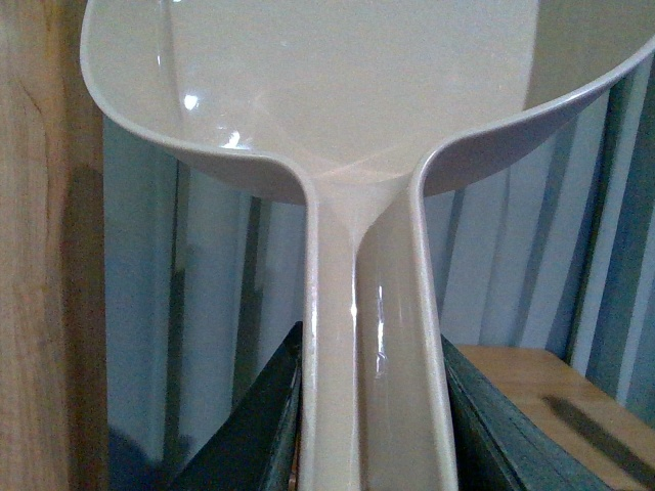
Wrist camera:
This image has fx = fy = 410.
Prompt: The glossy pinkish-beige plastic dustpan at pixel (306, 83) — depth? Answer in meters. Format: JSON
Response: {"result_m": 0.192}

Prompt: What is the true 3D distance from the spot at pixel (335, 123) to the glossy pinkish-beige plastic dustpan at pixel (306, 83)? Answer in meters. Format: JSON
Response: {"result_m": 0.026}

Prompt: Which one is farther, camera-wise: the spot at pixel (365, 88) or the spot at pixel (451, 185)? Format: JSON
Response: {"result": "spot at pixel (365, 88)"}

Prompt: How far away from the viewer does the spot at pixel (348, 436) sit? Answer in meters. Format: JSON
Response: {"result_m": 0.085}

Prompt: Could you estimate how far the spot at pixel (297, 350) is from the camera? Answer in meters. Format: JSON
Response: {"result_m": 0.085}

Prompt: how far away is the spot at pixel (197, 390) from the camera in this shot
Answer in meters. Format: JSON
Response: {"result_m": 0.742}

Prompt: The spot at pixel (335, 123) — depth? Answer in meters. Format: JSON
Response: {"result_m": 0.185}

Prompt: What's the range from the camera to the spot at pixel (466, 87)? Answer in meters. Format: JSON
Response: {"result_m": 0.180}

